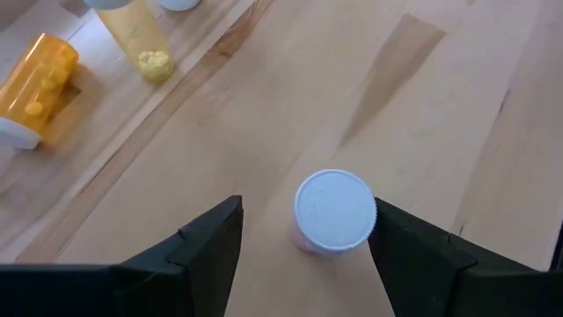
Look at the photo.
Before approaching the bottle seen at <126, 16>, the arm must first move 8 centimetres left and 7 centimetres up.
Using the gripper's own axes, the move from the fingertips to the white cap seen at <335, 207> is 1 centimetre right, 1 centimetre up and 2 centimetres back.
In the gripper's forward direction, the gap from the tips to the bottle seen at <126, 16> measures 4 centimetres.
